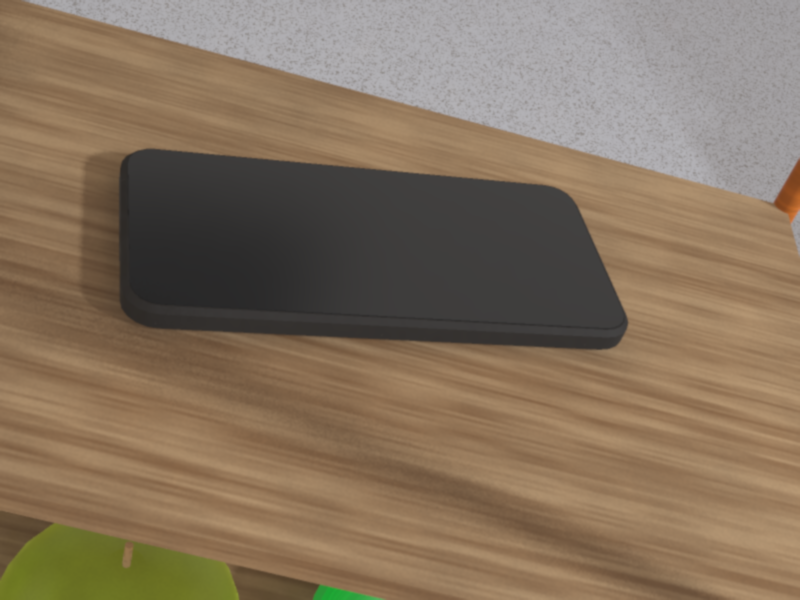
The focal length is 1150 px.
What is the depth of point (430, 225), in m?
0.34
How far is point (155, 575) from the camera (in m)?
0.35
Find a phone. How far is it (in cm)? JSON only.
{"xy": [357, 254], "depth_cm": 32.1}
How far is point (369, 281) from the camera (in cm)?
31.3
